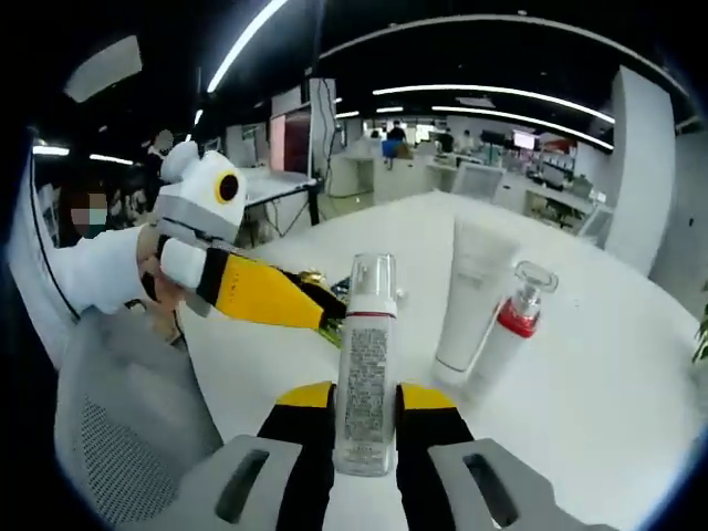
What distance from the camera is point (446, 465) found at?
0.046m

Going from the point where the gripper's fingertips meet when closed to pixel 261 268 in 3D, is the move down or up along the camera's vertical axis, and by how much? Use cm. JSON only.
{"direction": "up", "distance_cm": 5.9}

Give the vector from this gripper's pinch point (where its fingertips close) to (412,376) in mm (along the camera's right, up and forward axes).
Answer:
(42, -67, 136)

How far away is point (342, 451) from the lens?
0.268 feet

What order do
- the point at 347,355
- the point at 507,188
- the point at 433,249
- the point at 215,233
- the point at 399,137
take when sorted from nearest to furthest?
1. the point at 347,355
2. the point at 215,233
3. the point at 433,249
4. the point at 507,188
5. the point at 399,137

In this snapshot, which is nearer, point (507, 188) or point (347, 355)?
point (347, 355)

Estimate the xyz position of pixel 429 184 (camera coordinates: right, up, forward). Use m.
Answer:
(0.706, 1.053, 2.466)

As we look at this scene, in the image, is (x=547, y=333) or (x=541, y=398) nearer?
(x=541, y=398)

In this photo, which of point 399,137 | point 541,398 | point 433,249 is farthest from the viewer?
point 399,137

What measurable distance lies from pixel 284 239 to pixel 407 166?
2.360 meters

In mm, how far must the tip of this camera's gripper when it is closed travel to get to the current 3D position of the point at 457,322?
109

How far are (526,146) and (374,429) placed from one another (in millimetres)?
5604

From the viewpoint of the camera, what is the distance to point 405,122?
4.758 metres

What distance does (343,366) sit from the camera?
0.338ft

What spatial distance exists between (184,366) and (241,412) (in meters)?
0.137

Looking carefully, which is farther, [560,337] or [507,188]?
[507,188]

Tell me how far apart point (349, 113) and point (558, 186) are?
4.725 meters

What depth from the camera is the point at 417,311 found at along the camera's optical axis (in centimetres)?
36.6

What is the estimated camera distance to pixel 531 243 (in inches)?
23.77

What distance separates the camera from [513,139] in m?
3.669

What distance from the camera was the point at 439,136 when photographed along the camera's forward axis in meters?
4.690

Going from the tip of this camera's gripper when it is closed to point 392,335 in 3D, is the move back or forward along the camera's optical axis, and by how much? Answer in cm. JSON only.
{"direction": "back", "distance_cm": 1.8}

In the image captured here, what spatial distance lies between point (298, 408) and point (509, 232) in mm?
797

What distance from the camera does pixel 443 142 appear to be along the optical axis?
472.8 cm

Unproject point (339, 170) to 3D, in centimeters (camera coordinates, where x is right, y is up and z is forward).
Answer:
(-48.6, 176.8, 362.7)

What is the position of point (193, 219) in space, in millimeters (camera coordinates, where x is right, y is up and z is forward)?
(-127, 41, 131)

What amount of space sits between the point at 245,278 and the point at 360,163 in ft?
13.197
